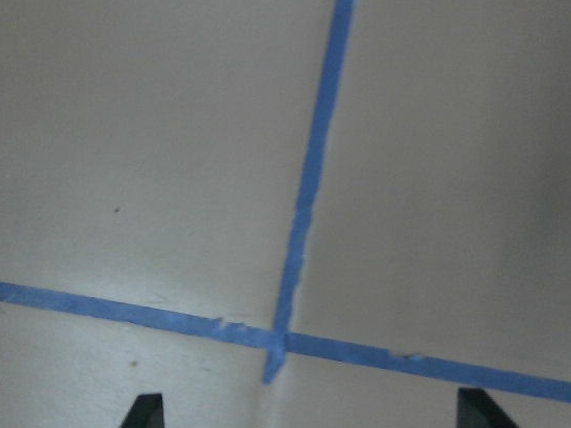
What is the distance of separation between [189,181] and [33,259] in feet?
0.324

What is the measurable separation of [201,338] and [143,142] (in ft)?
0.368

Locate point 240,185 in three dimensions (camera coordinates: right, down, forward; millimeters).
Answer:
(-24, -16, 263)

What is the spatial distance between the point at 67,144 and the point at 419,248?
20.2cm

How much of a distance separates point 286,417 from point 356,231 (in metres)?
0.108

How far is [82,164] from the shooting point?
267 millimetres

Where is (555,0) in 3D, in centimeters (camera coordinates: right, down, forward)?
(14.2, -11.2, 26.0)

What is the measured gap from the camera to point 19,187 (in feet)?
0.881

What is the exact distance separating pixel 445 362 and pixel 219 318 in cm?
12.3

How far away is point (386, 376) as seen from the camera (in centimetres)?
25.8

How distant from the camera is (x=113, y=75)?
26.8 cm

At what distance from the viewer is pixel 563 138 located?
258 millimetres

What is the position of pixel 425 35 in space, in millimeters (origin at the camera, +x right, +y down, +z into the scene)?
(74, -95, 262)

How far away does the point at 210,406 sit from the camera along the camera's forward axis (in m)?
0.261

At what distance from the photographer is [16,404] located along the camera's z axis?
26.5 centimetres

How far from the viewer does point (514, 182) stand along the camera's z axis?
0.846ft

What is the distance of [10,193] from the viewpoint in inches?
10.58

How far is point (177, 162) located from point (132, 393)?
130 millimetres
